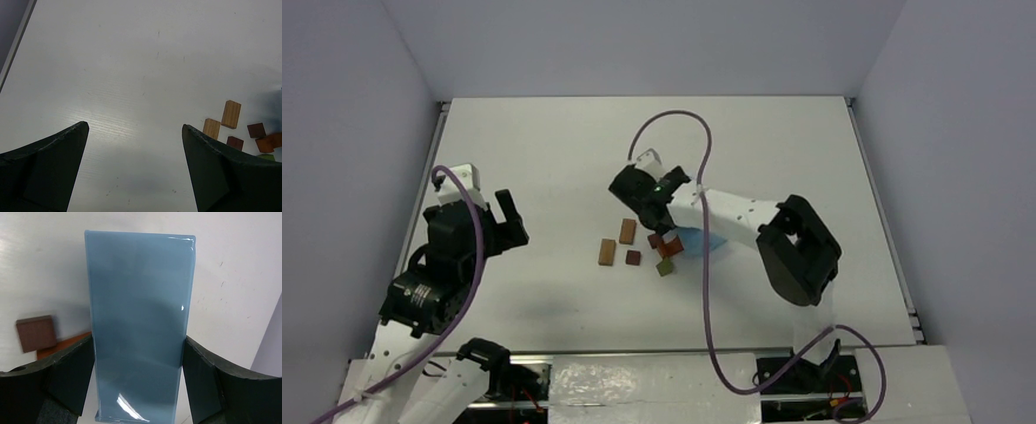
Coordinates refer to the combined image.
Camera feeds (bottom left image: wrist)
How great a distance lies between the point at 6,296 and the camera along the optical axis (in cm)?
15.3

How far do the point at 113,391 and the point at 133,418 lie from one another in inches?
1.29

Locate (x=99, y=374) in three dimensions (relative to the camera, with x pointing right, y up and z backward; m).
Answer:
(-0.037, -0.046, -0.138)

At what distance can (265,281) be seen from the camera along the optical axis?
40.4cm

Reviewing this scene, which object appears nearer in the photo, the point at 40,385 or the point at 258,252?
the point at 40,385

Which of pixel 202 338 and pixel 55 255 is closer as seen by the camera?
pixel 55 255

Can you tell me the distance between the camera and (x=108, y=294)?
0.118m

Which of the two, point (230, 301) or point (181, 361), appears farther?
point (230, 301)

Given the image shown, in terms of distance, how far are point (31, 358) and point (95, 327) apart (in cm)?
10.3

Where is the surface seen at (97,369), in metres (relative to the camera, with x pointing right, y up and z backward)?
(-0.038, -0.041, -0.137)

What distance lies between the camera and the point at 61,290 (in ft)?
0.576

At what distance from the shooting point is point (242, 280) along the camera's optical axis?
0.348m

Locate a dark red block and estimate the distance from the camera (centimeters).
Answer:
(37, 333), 16.1 centimeters

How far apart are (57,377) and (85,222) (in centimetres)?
15.2

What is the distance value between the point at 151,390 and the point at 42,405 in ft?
0.291

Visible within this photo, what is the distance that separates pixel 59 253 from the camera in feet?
0.544

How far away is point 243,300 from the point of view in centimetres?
37.2

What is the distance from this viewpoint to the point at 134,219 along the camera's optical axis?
19.7 centimetres

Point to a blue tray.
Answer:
(138, 300)
